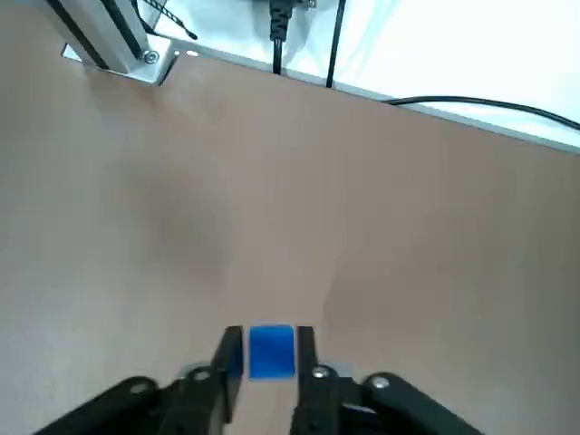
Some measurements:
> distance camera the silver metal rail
Roughly 233 mm
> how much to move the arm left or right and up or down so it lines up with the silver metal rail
Left 113 mm; up 164 mm
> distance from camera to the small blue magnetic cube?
Roughly 146 mm
